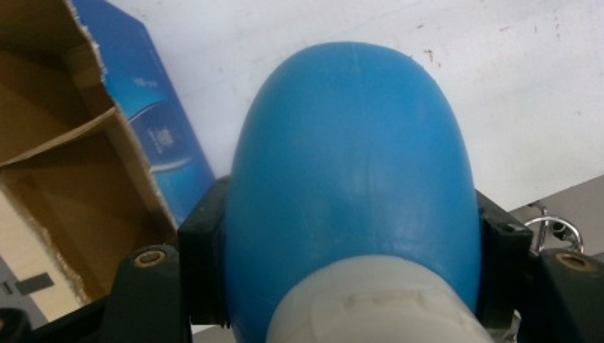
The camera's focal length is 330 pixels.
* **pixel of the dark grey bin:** Not visible.
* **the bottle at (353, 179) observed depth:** 0.067 meters.
